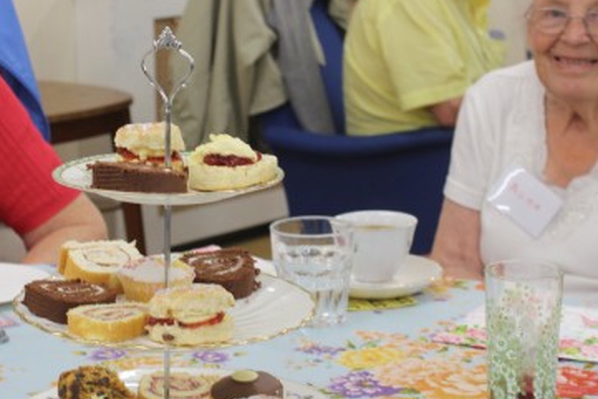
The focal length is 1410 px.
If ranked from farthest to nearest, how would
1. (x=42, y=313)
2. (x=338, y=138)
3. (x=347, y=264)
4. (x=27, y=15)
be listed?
(x=27, y=15) → (x=338, y=138) → (x=347, y=264) → (x=42, y=313)

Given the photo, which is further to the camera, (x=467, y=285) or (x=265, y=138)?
(x=265, y=138)

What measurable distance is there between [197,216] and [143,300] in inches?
148

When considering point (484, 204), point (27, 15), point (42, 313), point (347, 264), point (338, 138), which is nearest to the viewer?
point (42, 313)

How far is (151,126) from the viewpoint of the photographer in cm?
146

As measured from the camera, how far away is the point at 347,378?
164 cm

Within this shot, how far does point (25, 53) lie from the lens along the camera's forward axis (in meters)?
3.18

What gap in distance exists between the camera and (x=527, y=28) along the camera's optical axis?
8.23 feet

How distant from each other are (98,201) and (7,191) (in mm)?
2107

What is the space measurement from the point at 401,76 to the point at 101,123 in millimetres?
851

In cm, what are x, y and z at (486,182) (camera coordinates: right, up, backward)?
(33, 3, -249)

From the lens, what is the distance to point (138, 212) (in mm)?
4128

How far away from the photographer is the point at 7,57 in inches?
122

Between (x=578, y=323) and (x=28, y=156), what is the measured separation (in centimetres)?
109

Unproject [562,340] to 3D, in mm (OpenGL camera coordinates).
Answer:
(325, -174, -1763)

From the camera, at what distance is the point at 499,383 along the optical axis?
152 cm

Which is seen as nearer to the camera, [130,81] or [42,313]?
[42,313]

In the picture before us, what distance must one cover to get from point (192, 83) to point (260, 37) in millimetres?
276

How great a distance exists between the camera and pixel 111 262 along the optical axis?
5.07 feet

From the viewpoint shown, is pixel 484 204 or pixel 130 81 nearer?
pixel 484 204

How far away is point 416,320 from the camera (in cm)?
186

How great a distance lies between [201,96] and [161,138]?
2.70 meters

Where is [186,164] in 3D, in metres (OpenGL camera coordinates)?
(-0.11, 0.04, -1.43)
